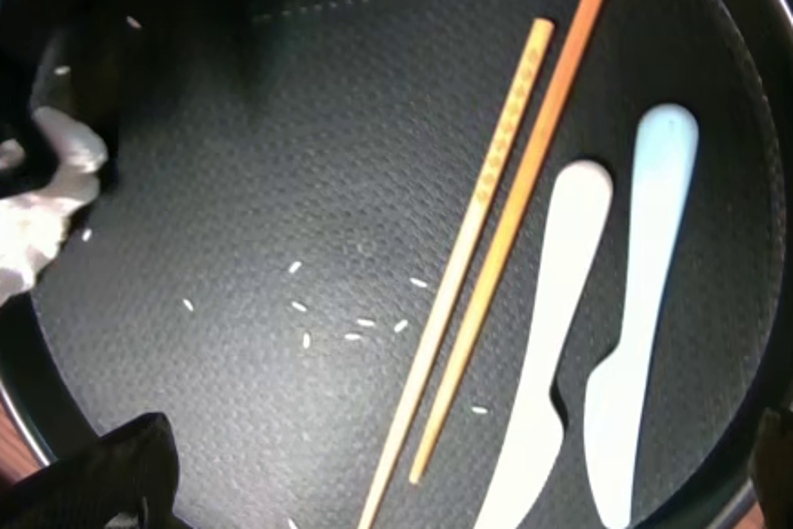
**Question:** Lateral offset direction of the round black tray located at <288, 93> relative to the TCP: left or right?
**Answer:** left

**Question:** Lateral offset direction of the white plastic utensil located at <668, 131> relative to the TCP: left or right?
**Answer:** right

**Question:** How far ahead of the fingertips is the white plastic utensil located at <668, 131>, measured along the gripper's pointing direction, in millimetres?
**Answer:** 148

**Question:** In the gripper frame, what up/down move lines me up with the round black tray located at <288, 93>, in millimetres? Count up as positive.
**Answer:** 27

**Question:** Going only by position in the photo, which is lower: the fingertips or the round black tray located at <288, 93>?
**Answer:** the fingertips

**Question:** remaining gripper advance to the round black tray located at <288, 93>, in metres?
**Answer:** 0.174

